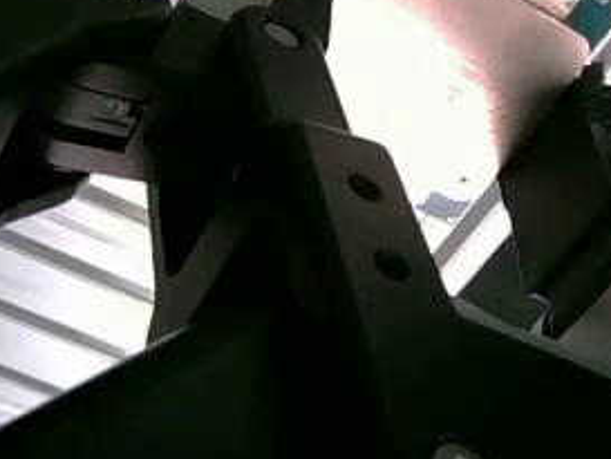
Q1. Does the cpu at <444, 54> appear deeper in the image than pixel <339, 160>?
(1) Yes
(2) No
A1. (1)

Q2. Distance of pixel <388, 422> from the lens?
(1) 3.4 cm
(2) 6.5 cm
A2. (2)

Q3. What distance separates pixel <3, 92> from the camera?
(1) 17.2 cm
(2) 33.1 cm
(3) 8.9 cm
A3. (3)

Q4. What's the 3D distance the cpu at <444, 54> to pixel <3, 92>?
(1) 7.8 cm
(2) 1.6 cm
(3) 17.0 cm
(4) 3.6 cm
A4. (1)

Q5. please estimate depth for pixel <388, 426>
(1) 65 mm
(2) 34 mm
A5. (1)

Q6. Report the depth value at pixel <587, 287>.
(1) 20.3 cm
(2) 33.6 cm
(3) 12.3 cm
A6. (3)

